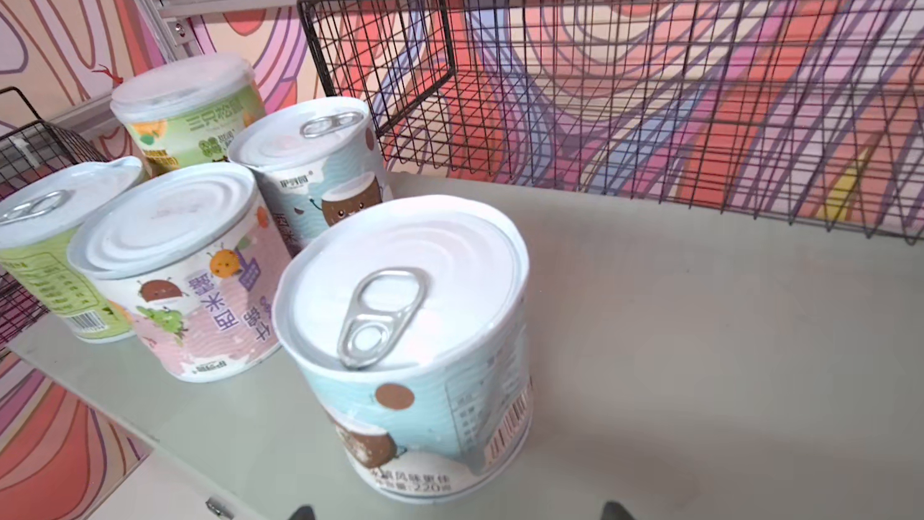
Please tell me how long the pink-labelled round tin at column 182, row 252 is.
Answer: Approximately 0.093 meters.
Find the depth of the pink-labelled round tin at column 182, row 252.
Answer: Approximately 0.154 meters.
